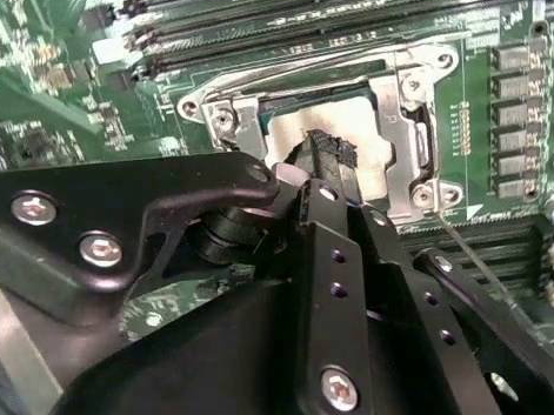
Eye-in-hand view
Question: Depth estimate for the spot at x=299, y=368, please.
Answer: 6.4 centimetres

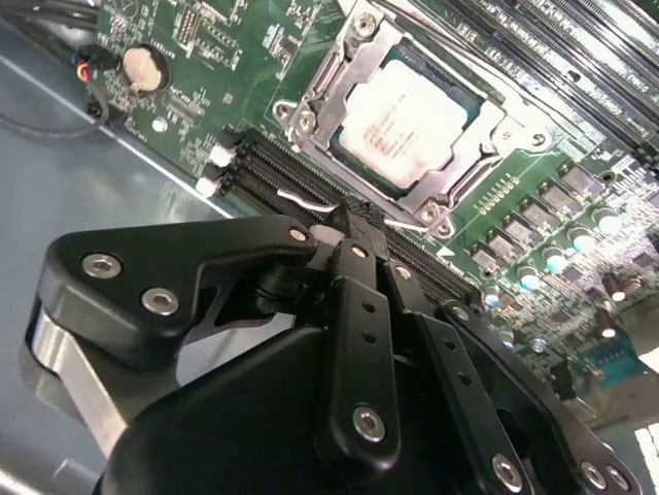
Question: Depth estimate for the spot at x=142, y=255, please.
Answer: 7.7 centimetres

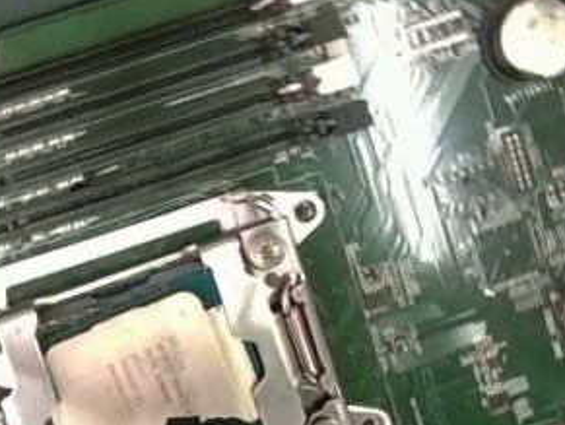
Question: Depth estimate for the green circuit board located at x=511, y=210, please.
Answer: 20.1 centimetres

